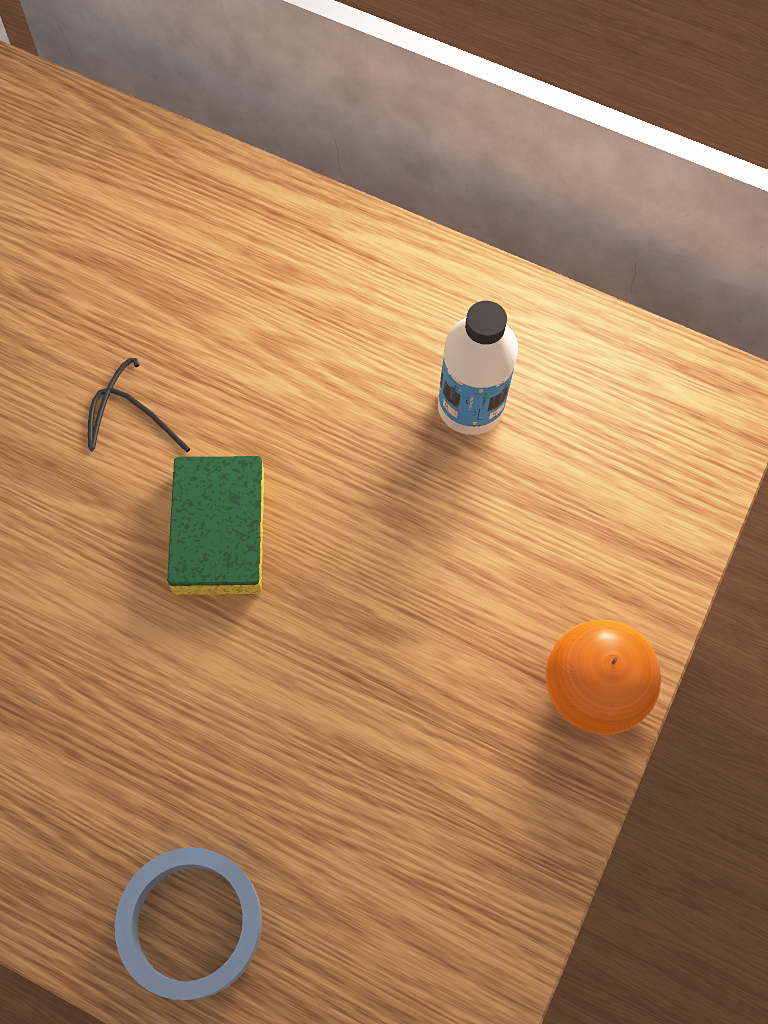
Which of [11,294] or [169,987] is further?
[11,294]

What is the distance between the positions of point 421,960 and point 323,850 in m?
0.102

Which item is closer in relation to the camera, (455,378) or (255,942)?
(255,942)

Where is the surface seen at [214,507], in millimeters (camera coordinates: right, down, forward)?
(-133, -4, 919)

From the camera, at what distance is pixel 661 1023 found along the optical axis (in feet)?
5.134

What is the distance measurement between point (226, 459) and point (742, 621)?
1.103 m

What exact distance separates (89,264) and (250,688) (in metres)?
0.414

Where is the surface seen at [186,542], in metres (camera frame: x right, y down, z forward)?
(-0.153, 0.024, 0.907)

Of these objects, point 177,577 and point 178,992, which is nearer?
point 178,992

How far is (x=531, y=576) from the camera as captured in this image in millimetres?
931

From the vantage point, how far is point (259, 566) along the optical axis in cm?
90.4

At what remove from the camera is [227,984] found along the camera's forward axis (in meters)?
0.793

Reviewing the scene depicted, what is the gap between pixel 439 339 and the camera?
39.90 inches

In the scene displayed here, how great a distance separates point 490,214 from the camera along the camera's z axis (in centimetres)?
111.5

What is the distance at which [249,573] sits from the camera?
89.8 cm

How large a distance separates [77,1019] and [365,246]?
3.651 feet

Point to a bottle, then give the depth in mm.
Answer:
[477,369], 886 mm

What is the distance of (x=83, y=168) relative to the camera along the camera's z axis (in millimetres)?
1077
